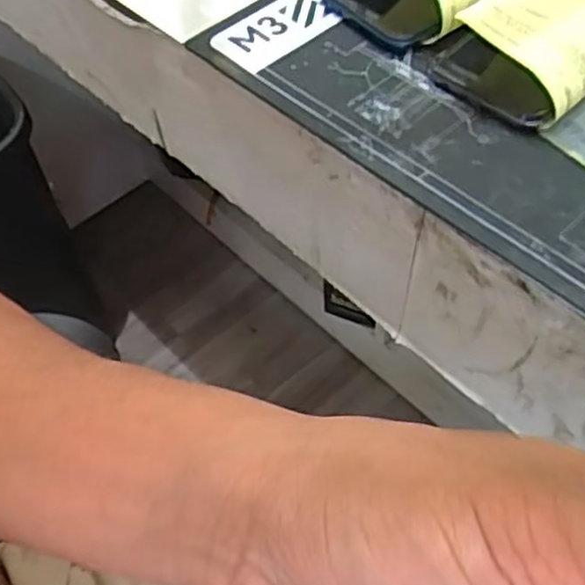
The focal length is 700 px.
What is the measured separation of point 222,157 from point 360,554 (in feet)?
1.23

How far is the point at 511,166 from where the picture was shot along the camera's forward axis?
345mm

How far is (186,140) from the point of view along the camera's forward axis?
50.0 cm

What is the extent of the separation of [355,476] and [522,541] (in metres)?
0.04

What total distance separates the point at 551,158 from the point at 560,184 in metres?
0.02

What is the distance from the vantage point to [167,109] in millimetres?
493

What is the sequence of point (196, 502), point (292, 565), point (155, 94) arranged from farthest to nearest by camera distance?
point (155, 94) → point (196, 502) → point (292, 565)

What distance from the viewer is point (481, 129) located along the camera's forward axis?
14.30 inches

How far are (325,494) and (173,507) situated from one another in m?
0.05

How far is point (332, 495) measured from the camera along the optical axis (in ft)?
0.47

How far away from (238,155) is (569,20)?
202 millimetres

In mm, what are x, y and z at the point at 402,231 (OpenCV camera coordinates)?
(56, -31, 357)

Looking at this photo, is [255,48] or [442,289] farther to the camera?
[255,48]

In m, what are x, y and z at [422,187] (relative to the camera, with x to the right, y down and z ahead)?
(0.063, -0.050, 0.343)

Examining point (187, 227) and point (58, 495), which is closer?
point (58, 495)

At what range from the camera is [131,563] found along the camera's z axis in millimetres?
198

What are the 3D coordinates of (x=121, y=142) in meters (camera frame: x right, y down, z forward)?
(-0.302, -0.264, 1.252)

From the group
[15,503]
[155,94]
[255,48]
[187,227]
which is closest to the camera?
[15,503]

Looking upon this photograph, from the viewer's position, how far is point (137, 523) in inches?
7.41

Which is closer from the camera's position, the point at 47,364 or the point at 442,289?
the point at 47,364

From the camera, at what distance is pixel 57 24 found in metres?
0.55

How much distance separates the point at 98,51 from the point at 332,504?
46.1 cm

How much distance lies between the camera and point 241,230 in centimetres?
124.5
